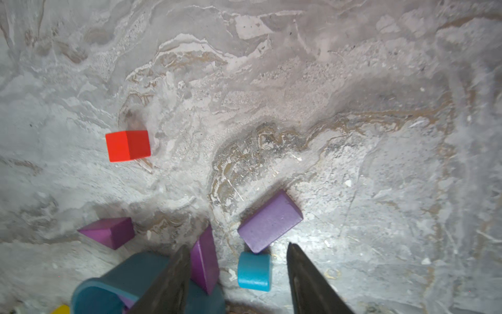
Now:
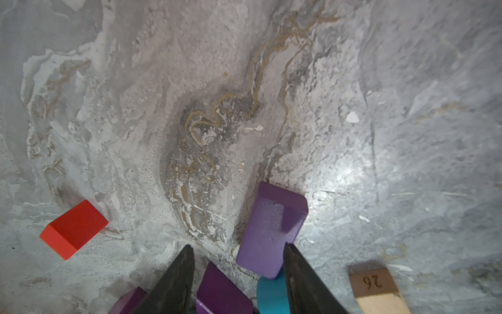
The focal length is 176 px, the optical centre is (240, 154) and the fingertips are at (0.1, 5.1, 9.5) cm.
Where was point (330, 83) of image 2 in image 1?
[347, 160]
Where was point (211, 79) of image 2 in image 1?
[290, 119]
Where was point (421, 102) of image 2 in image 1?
[381, 194]
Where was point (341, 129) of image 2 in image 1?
[340, 185]
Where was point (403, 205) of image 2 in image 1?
[351, 245]
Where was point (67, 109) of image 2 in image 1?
[187, 73]
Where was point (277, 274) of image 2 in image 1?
[259, 252]
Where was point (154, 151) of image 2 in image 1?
[227, 132]
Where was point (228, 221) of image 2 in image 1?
[244, 202]
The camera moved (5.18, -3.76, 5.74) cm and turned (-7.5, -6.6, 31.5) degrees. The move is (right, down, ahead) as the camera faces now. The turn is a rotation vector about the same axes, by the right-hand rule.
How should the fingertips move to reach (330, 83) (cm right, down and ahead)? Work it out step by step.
In image 1: (347, 160)
Lens distortion: small
Corrected for the turn = (347, 160) rotated by (7.5, 6.6, -31.5) degrees = (358, 69)
Parallax in x = 358 - 330 = 28 px
Pixels from centre = 358 - 240 = 118 px
Depth = (focal length * move right - pixels from centre * move ahead) / parallax = (176 * 5.18 - 118 * 5.74) / 28 = (911.68 - 677.32) / 28 = 234.36 / 28 = 8.4 cm
Right of the camera ≈ 4.3 cm
Down from the camera ≈ -3.2 cm
Offset = (right, down, depth) - fingertips = (4.3, -3.2, 8.4) - (0.1, 5.1, 9.5) = (4.2, -8.3, -1.1) cm
Would closing now pinch that exact spot? no
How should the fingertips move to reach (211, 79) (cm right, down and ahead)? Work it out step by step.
In image 1: (290, 119)
Lens distortion: small
Corrected for the turn = (290, 119) rotated by (7.5, 6.6, -31.5) degrees = (280, 65)
Parallax in x = 280 - 211 = 69 px
Pixels from centre = 280 - 240 = 40 px
Depth = (focal length * move right - pixels from centre * move ahead) / parallax = (176 * 5.18 - 40 * 5.74) / 69 = (911.68 - 229.6) / 69 = 682.08 / 69 = 9.9 cm
Right of the camera ≈ -1.6 cm
Down from the camera ≈ -3.9 cm
Offset = (right, down, depth) - fingertips = (-1.6, -3.9, 9.9) - (0.1, 5.1, 9.5) = (-1.7, -9.0, 0.4) cm
Would closing now pinch that exact spot? no
